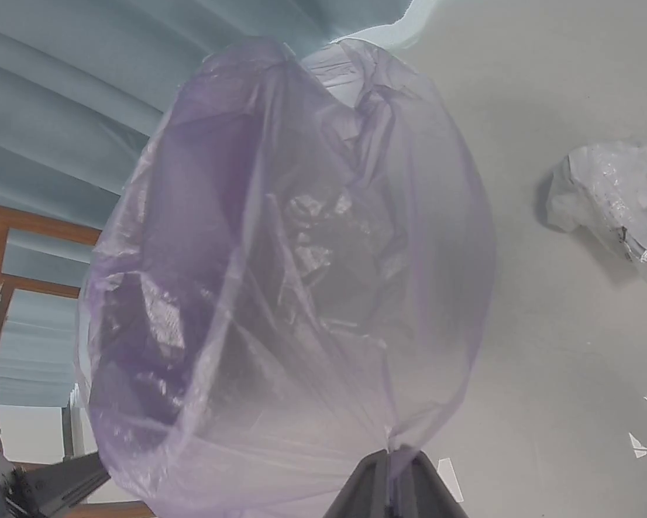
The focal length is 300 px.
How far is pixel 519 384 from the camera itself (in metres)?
0.21

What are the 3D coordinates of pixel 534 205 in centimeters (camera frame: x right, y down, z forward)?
(19.5, -5.6, 24.0)

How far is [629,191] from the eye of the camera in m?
0.14

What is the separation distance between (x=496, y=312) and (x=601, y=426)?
0.14 m

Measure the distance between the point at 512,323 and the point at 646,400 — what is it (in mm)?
134

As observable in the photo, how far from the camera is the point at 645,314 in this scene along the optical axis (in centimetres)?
14.9

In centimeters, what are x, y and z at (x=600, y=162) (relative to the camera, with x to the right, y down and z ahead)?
(19.3, -7.8, 15.7)

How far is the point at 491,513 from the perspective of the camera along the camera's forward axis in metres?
0.18

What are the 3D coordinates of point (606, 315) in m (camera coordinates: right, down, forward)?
(0.226, 0.040, 0.173)

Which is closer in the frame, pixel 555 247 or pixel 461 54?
pixel 555 247

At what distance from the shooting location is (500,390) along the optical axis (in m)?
0.22

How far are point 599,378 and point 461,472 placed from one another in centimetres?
15.1

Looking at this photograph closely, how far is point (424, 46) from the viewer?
0.40 meters

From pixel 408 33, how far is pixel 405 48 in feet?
0.14

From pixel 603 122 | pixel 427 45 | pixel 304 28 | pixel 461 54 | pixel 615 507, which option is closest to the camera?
pixel 615 507

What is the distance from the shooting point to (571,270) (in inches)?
7.99

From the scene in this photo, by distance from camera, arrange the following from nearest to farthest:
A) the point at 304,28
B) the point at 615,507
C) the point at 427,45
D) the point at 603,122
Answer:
1. the point at 615,507
2. the point at 603,122
3. the point at 427,45
4. the point at 304,28

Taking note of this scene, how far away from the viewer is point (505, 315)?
233 millimetres

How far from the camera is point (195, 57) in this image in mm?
480

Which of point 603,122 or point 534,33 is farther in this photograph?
point 534,33

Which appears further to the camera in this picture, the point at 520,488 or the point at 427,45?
the point at 427,45

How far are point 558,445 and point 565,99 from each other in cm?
34.8

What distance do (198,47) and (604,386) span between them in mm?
720
